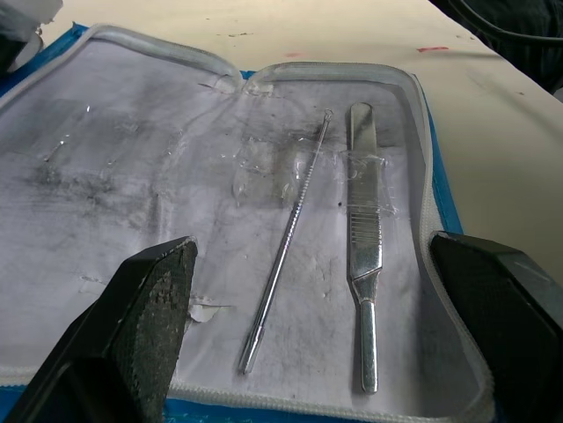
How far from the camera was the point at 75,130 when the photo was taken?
12.6 cm

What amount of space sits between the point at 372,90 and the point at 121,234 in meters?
0.130

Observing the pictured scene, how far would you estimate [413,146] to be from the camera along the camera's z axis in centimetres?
13.6

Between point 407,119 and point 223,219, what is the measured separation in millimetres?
93

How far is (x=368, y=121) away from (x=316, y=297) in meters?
0.088

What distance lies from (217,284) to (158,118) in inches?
3.13

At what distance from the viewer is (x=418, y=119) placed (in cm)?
14.7

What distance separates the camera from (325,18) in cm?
25.8

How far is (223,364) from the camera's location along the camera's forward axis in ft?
0.264

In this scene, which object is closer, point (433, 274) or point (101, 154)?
point (433, 274)

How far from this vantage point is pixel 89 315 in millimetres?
60

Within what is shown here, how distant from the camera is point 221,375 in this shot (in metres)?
0.079

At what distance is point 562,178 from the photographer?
0.133 meters

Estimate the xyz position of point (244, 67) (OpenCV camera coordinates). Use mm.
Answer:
(-22, -80, 192)

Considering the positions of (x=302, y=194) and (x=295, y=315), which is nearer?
(x=295, y=315)

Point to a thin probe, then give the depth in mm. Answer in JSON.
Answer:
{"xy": [290, 238], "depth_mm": 106}

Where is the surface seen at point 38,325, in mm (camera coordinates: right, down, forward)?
(-59, 27, 81)
